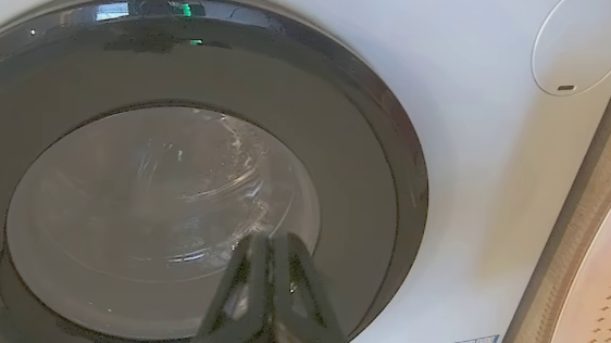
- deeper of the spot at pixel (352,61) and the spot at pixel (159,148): The spot at pixel (159,148).
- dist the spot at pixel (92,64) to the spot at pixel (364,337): 18.5 in.
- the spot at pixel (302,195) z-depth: 20.9 in.
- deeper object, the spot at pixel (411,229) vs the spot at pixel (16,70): The spot at pixel (411,229).
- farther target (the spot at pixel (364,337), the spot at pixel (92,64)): The spot at pixel (364,337).
